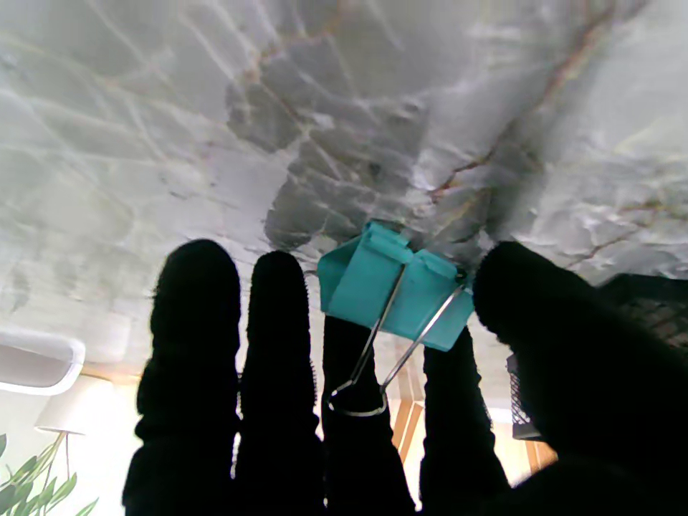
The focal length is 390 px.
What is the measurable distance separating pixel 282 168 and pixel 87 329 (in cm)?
26.8

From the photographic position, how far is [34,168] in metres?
0.104

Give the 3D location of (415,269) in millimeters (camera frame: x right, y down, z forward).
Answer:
(21, 3, 113)

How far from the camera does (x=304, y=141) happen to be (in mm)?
79

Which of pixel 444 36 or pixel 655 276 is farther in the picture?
pixel 655 276

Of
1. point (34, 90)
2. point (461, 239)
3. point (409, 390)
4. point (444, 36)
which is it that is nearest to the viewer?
point (444, 36)

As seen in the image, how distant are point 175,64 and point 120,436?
1.711 feet

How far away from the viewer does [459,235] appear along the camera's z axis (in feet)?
0.335

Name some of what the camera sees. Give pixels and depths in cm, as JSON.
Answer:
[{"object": "teal binder clip", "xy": [393, 293], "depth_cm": 11.6}]

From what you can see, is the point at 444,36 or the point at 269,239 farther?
the point at 269,239

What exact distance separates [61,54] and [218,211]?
48mm

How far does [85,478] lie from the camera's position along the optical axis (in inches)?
17.37

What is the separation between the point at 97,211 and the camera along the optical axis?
0.395ft

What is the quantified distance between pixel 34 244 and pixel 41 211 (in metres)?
0.035

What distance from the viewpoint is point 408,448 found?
1.358 ft

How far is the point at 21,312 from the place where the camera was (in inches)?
10.39

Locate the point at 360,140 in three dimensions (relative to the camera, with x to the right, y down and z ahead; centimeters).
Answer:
(0.3, -2.3, 7.7)

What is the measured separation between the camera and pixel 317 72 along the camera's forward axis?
64 mm
